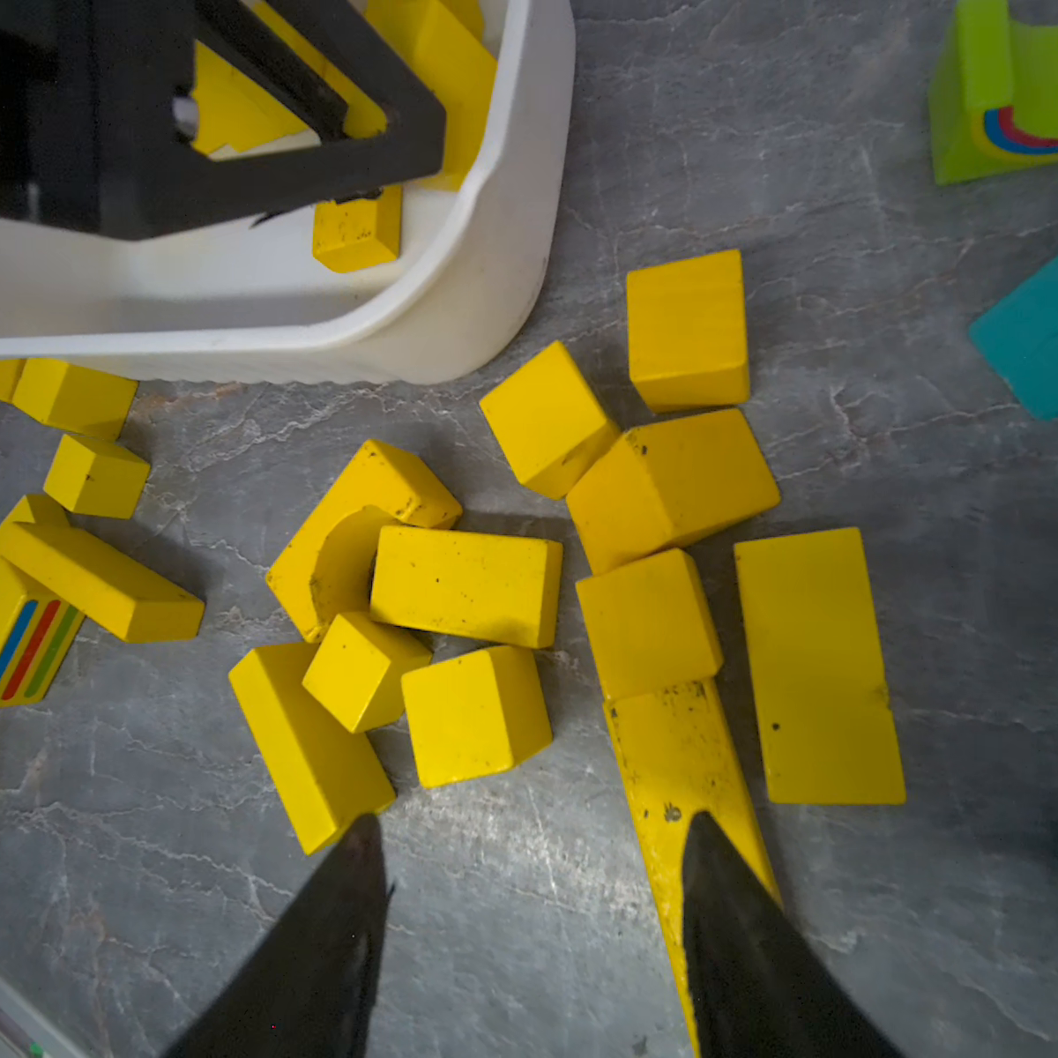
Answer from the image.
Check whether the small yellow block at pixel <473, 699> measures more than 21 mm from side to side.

yep

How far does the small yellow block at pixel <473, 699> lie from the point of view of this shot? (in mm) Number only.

162

